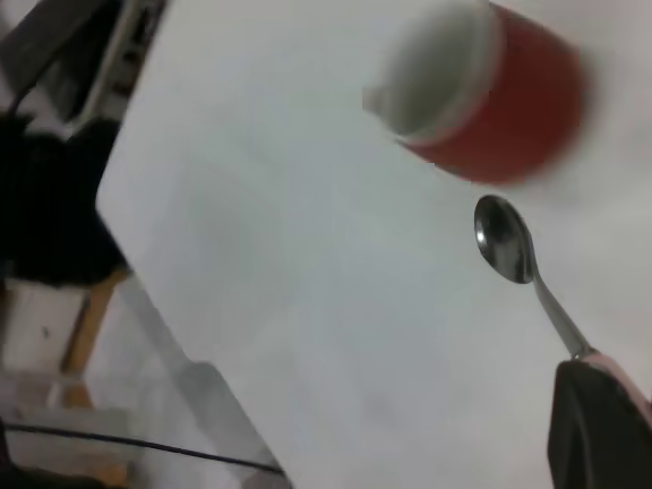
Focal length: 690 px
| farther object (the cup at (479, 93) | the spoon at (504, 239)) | the cup |
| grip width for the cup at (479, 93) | 10.3 cm |
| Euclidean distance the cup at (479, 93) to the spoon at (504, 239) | 13.6 cm |
